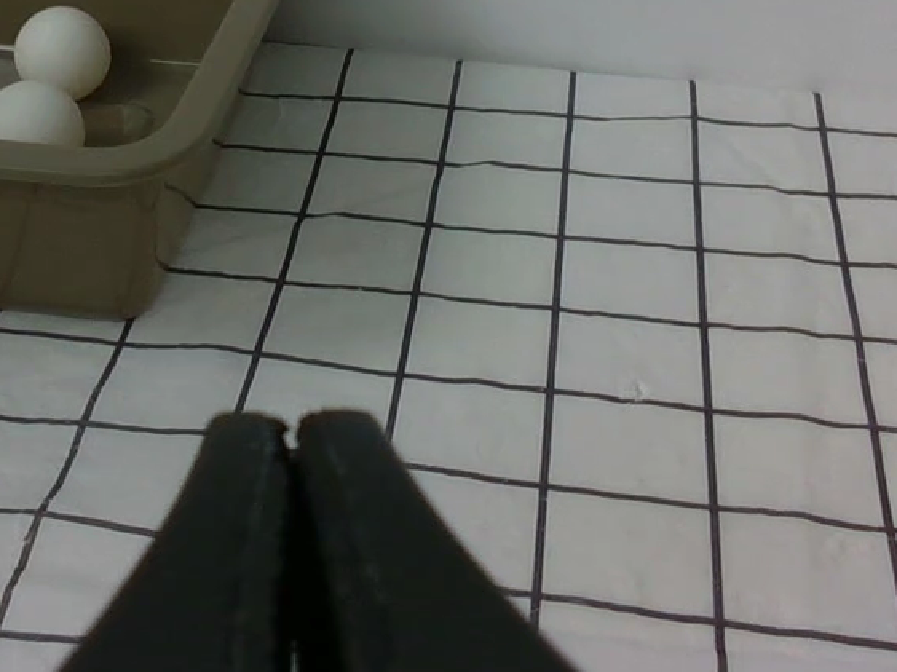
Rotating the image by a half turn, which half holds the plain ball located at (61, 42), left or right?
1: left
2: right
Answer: 2
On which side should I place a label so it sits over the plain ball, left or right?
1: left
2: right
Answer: 1
